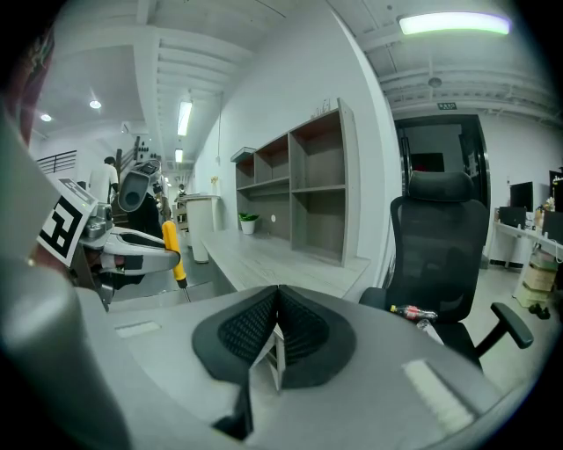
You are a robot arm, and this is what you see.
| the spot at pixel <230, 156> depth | 1350 millimeters |
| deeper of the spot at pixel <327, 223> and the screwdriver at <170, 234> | the spot at pixel <327, 223> |
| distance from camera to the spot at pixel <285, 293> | 95 millimeters |
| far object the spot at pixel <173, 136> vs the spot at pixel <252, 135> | the spot at pixel <173, 136> |
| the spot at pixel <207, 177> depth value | 2288 millimeters |
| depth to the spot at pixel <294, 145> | 553 millimeters |
